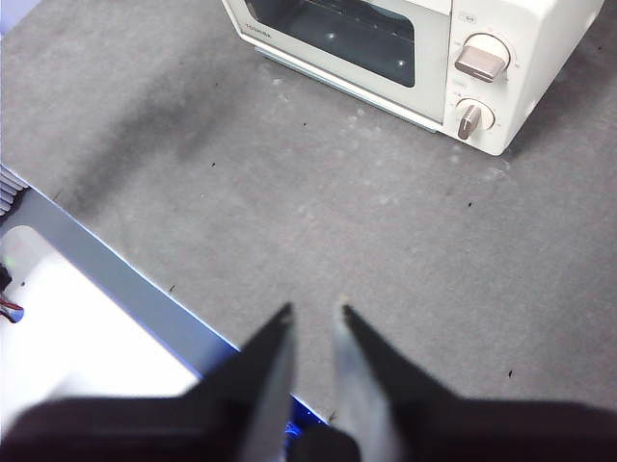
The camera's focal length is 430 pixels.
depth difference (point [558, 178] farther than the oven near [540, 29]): 0.153 meters
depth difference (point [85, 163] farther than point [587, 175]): 0.140 meters
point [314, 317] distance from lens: 0.436 meters
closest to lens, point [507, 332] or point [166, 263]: Point [507, 332]
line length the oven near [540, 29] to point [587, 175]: 0.207 meters
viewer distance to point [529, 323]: 0.393 meters
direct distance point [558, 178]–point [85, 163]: 0.565 meters
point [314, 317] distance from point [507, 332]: 0.179 meters
